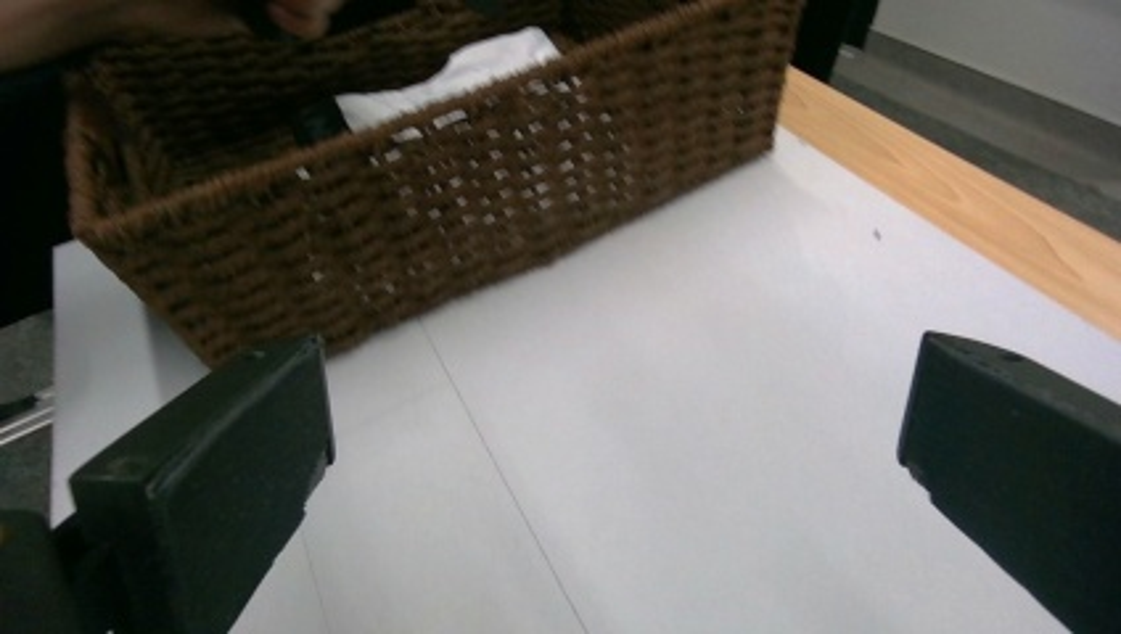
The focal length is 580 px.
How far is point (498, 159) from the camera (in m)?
0.29
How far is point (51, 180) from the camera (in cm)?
93.4
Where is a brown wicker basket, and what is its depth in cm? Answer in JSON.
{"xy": [273, 239], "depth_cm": 25.6}
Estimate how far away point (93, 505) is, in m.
0.05
